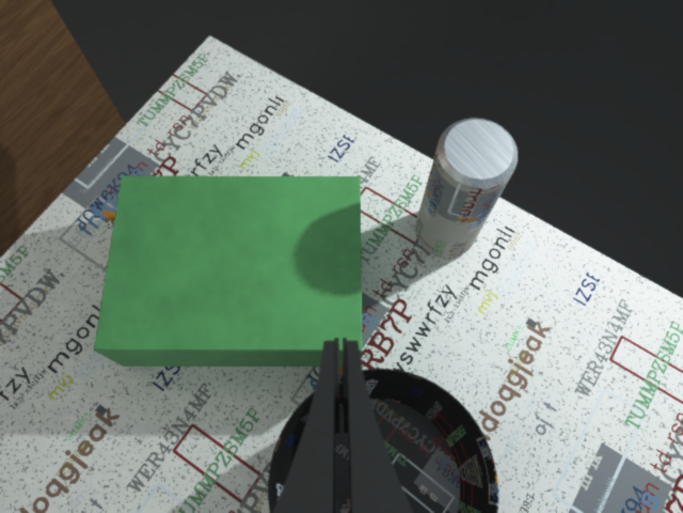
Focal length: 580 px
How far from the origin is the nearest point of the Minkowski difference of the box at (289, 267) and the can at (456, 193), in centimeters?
4.9 centimeters
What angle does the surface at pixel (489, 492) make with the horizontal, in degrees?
87°
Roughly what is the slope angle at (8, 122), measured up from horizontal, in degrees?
90°
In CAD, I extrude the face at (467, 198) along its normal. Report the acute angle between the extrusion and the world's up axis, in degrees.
90°
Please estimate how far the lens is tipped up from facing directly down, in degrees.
21°
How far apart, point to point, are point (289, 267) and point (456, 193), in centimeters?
13.1 centimeters
